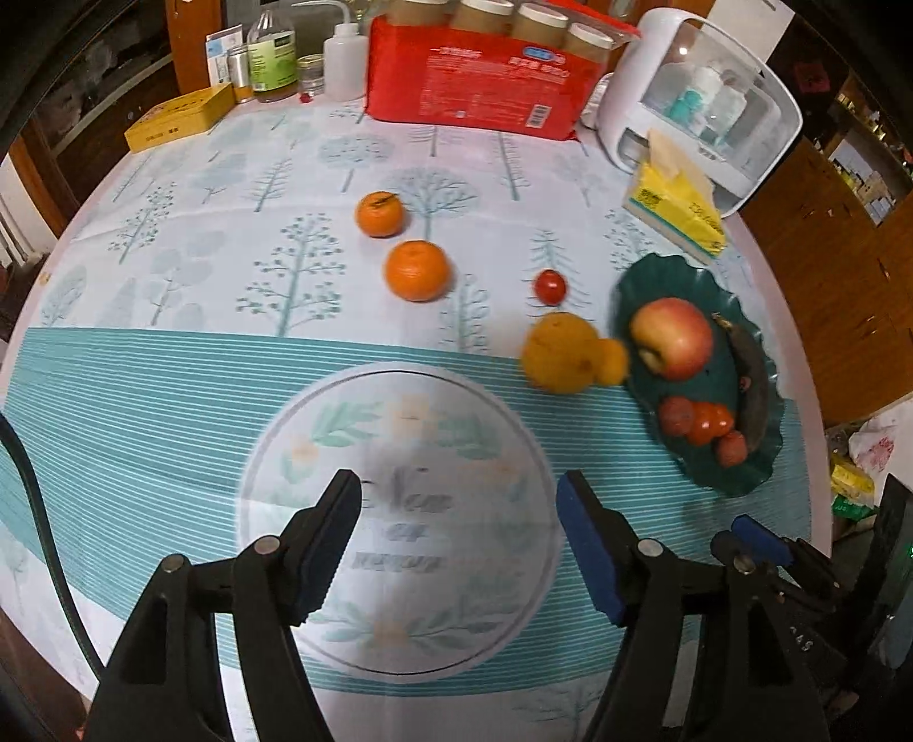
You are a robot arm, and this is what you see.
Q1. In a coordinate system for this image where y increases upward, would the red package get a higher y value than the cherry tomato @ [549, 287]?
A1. Yes.

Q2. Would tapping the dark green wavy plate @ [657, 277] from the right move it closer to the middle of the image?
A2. Yes.

